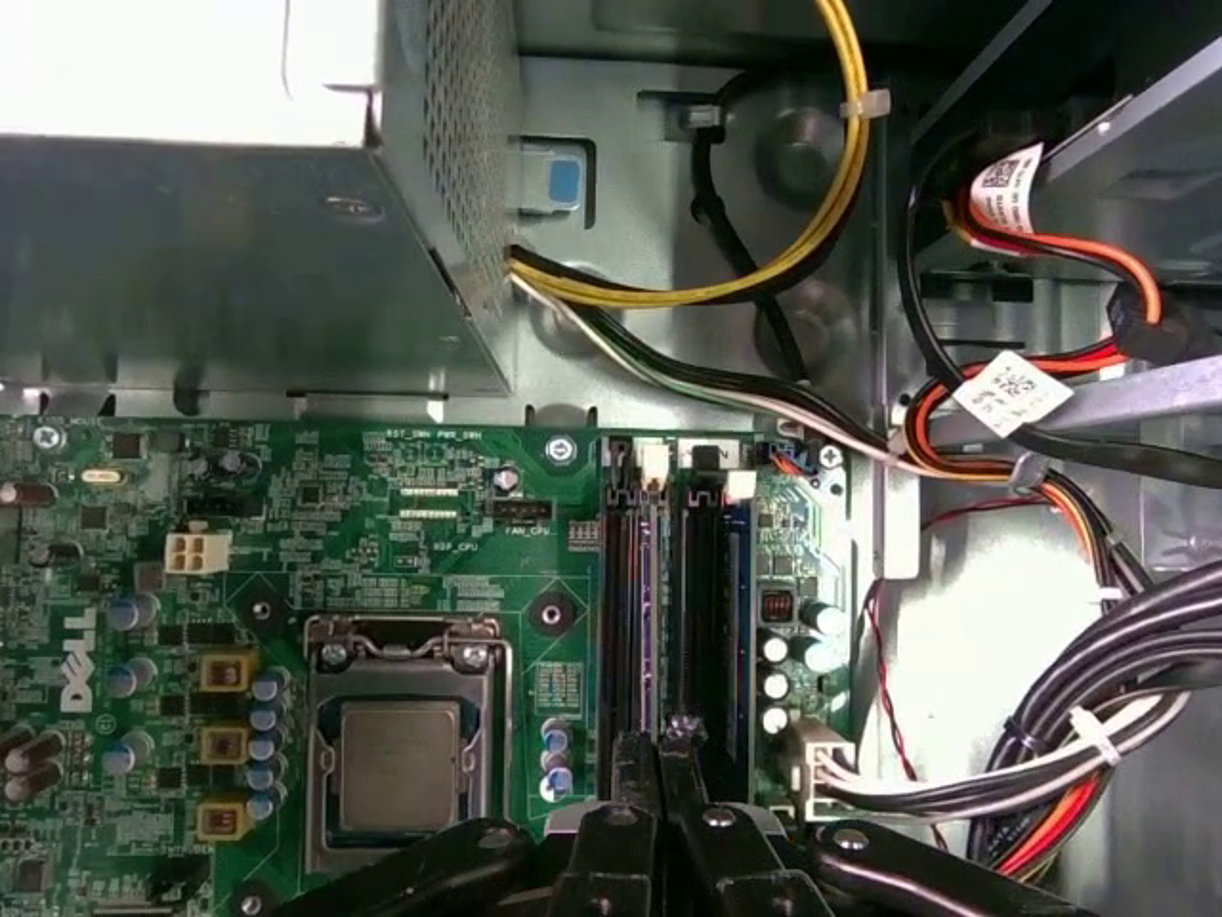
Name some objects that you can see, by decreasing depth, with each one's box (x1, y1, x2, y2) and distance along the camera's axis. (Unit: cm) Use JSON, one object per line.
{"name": "black cable bundle", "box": [579, 308, 886, 449], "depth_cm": 19.4}
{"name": "green motherboard", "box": [0, 418, 852, 917], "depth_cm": 18.8}
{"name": "white power connector", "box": [164, 531, 233, 575], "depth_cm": 18.5}
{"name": "white power connector", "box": [785, 716, 855, 823], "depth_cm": 18.2}
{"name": "yellow cable", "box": [510, 0, 869, 309], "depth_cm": 15.1}
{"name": "black cable bundle", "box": [968, 562, 1222, 864], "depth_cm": 15.0}
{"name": "orange cable", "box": [970, 203, 1163, 325], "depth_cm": 13.3}

